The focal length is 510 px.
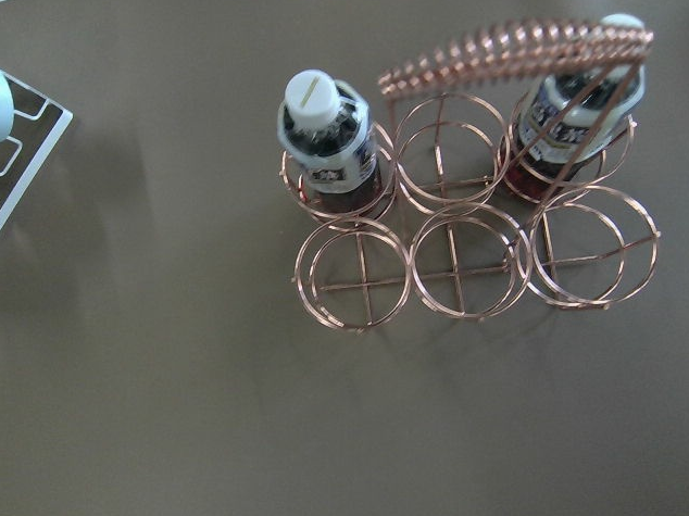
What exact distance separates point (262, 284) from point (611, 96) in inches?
13.45

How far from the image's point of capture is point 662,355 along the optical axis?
17.64 inches

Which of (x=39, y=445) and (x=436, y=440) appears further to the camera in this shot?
(x=39, y=445)

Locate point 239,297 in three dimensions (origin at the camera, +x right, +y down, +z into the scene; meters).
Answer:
(-0.106, 0.040, 0.511)

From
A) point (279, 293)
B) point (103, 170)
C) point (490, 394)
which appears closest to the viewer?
point (490, 394)

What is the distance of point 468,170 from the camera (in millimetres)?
499

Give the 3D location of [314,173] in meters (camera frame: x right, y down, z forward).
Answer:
(-0.022, -0.063, 0.375)

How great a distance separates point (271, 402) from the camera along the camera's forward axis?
0.491 metres

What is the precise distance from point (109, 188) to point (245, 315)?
0.210 m

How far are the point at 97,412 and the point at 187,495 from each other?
12.6cm

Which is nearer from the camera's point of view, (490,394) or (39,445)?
(490,394)

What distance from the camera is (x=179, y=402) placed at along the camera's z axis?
503 mm

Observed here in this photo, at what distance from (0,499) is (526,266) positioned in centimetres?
57.6

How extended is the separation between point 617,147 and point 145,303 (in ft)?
1.621

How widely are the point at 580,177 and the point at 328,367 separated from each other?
303mm

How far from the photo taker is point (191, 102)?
55.3 cm

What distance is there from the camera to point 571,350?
46.0cm

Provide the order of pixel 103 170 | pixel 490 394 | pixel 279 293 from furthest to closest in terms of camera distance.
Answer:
pixel 103 170
pixel 279 293
pixel 490 394

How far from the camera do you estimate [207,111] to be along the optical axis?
54.9 cm

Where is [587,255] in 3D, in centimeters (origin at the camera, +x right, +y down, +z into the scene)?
(22.7, -0.2, 47.1)

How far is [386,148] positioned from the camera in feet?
1.690

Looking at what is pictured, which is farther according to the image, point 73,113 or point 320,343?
point 73,113

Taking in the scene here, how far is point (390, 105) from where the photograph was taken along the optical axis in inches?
19.95
